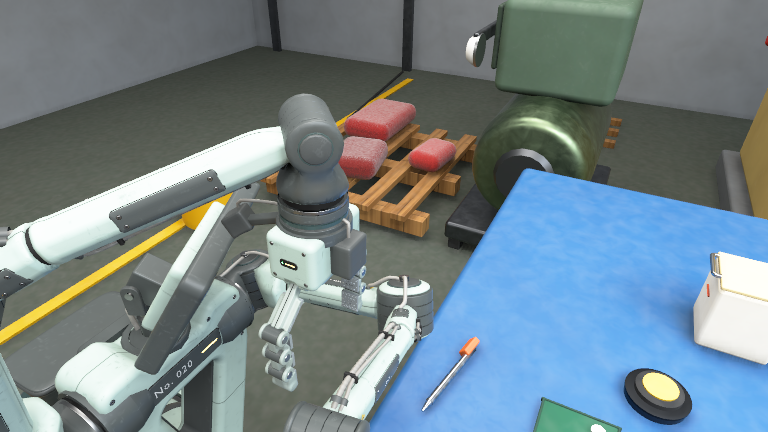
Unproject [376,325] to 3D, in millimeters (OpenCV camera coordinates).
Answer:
(-33, 483, 2153)

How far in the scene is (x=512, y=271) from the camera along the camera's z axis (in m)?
1.132

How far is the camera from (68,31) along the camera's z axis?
4.258 metres

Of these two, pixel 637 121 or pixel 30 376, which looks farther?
pixel 637 121

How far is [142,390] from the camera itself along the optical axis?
2.317ft

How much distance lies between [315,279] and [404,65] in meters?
5.285

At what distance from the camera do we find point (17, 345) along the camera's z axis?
6.702 feet

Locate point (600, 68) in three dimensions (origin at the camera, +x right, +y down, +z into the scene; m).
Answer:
(0.952, -0.649, 2.147)

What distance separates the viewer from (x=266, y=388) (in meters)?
1.870

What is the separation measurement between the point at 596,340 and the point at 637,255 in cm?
34.1

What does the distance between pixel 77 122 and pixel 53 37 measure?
0.773m

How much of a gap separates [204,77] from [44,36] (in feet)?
4.741

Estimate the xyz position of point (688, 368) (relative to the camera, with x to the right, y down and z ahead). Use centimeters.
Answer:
(56.0, 28.0, 89.8)

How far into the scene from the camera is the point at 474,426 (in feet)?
2.608

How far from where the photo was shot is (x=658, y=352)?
0.929m

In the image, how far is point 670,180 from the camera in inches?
130.29

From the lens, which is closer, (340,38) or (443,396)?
(443,396)

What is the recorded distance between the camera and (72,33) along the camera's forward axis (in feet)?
14.079

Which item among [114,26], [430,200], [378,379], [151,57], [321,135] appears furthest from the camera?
[151,57]

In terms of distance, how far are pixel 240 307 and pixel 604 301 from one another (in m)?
0.751

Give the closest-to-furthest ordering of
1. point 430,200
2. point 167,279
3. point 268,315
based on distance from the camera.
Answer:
point 167,279
point 268,315
point 430,200

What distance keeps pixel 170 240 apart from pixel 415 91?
2964 millimetres

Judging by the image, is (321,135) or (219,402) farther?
(219,402)
